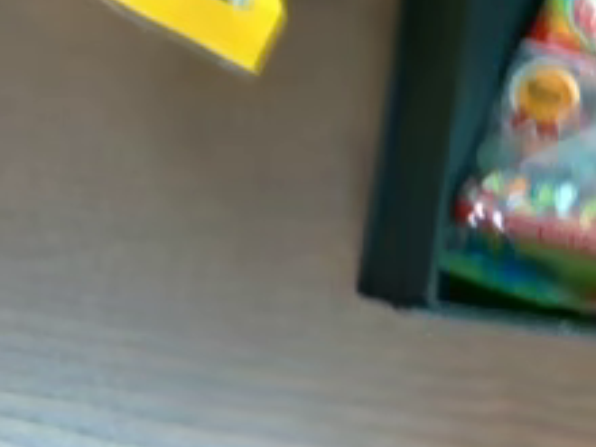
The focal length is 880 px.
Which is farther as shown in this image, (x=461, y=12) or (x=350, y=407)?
(x=350, y=407)

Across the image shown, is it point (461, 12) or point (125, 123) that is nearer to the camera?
point (461, 12)

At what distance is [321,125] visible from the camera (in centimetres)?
33.4

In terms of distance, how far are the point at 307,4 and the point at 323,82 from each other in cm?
3.1

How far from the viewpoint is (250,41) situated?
0.996ft

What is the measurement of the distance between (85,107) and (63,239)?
0.160ft

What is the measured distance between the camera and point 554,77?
12.64 inches

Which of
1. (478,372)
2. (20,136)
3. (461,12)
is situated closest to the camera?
(461,12)

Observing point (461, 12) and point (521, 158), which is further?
point (521, 158)

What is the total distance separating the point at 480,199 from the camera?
32.1 centimetres

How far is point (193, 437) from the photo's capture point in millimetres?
326

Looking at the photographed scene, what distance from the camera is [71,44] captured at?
1.057 feet

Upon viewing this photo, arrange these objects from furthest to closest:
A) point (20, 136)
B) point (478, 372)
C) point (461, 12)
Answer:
point (478, 372), point (20, 136), point (461, 12)

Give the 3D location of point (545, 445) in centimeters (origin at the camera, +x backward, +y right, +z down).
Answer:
(-34.4, 9.5, 8.4)

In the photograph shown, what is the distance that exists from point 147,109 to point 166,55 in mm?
22

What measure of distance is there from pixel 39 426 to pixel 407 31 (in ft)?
0.643

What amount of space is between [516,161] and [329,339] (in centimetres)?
9.6

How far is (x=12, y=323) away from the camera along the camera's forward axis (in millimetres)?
318

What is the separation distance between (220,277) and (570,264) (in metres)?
0.129

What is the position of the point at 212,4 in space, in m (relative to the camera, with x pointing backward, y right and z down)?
(-0.305, -0.030, -0.077)

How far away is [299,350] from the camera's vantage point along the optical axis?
332mm

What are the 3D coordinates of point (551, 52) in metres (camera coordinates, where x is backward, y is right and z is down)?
(-0.321, 0.095, -0.064)

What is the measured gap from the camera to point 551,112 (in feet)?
1.055
